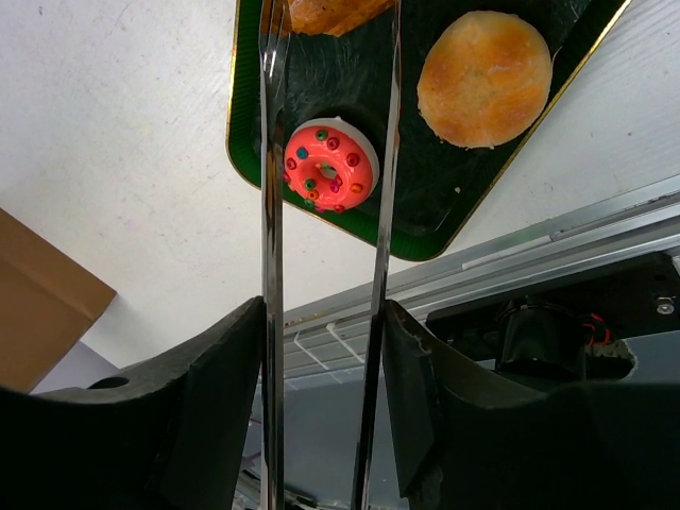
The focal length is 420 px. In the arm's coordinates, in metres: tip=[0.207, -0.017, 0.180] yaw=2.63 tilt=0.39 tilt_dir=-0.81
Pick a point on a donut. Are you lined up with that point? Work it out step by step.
Donut: at (332, 169)
Spot straight below the gripper: (430, 113)
Error right in the picture ≈ -0.059 m
Error up in the picture ≈ -0.044 m
Picture right, in the arm's axes = (cos(yaw), sin(yaw)) = (cos(2.63), sin(2.63)) = (-0.872, 0.490)
Picture up, in the arm's axes = (-sin(yaw), cos(yaw)) = (-0.490, -0.872)
Move = error right × picture right + error up × picture up = -0.059 × (-0.872, 0.490) + (-0.044) × (-0.490, -0.872) = (0.073, 0.009) m
Goal = tip + move = (0.207, -0.017) + (0.073, 0.009) = (0.280, -0.008) m
Distance to move = √(0.073² + 0.009²) = 0.074 m
Lined up (within 0.02 m)? 0.074 ≥ 0.02, so no
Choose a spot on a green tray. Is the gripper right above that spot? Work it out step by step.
Green tray: at (417, 241)
Spot straight below the gripper: (430, 113)
Error right in the picture ≈ 0.007 m, ignoring height (the point only appears left of the landing spot because of the viewpoint)
Error up in the picture ≈ -0.100 m
Picture right, in the arm's axes = (cos(yaw), sin(yaw)) = (cos(2.63), sin(2.63)) = (-0.872, 0.490)
Picture up, in the arm's axes = (-sin(yaw), cos(yaw)) = (-0.490, -0.872)
Move = error right × picture right + error up × picture up = 0.007 × (-0.872, 0.490) + (-0.100) × (-0.490, -0.872) = (0.043, 0.091) m
Goal = tip + move = (0.207, -0.017) + (0.043, 0.091) = (0.250, 0.074) m
Distance to move = √(0.043² + 0.091²) = 0.101 m
Lined up (within 0.02 m)? 0.101 ≥ 0.02, so no
